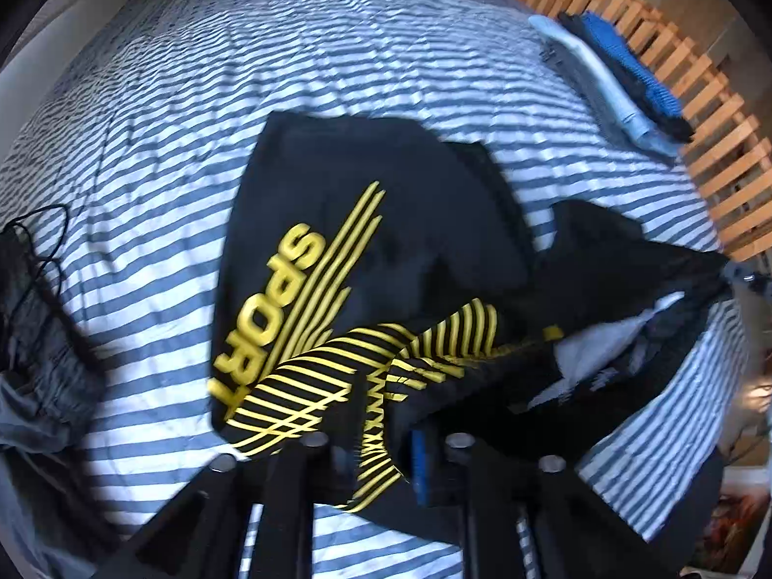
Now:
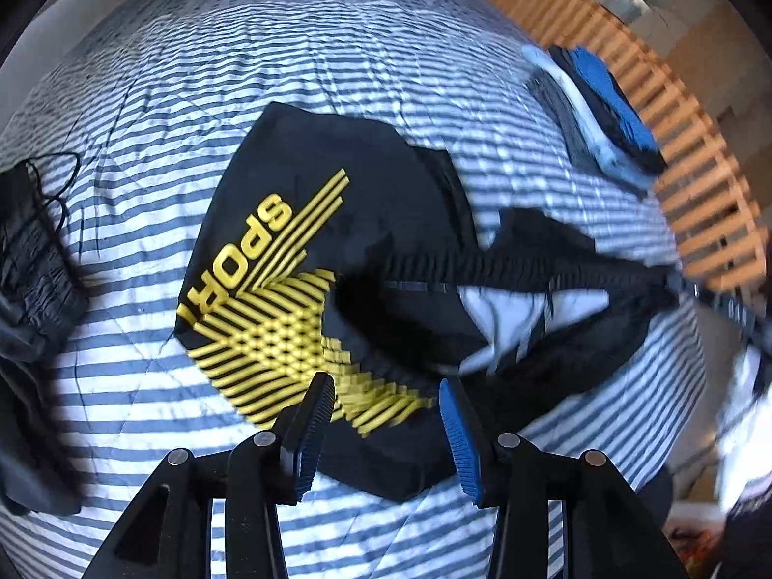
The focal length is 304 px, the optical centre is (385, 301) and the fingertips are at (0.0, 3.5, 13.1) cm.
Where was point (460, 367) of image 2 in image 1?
[530, 402]
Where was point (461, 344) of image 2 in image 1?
[536, 379]
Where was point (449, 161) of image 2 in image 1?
[487, 155]
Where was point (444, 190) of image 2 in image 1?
[492, 192]
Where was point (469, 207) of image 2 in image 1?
[518, 207]
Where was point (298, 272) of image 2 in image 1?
[342, 317]
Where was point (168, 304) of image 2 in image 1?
[196, 372]
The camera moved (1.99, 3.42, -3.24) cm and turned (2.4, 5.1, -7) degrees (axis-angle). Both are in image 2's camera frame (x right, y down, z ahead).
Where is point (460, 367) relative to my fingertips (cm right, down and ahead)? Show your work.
Same point in image 1: (530, 402)
Lens distortion: too large to triangulate
Depth by eye ~ 21.0 cm
Right of the camera ~ 5.3 cm
Down from the camera ~ 4.8 cm
From the fingertips = (right, down, depth) - fingertips = (5.3, 4.8, 21.0) - (0.0, 3.5, 13.1) = (5.3, 1.3, 7.9) cm
Would the fingertips close on that exact spot? no
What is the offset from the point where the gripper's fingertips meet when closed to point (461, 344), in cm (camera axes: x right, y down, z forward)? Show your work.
Same point in image 1: (536, 379)
Lens distortion: too large to triangulate
Depth by eye ~ 21.1 cm
Right of the camera ~ 5.4 cm
Down from the camera ~ 3.1 cm
From the fingertips = (right, down, depth) - fingertips = (5.4, 3.1, 21.1) - (0.0, 3.5, 13.1) = (5.4, -0.4, 8.0) cm
Would the fingertips close on that exact spot? no
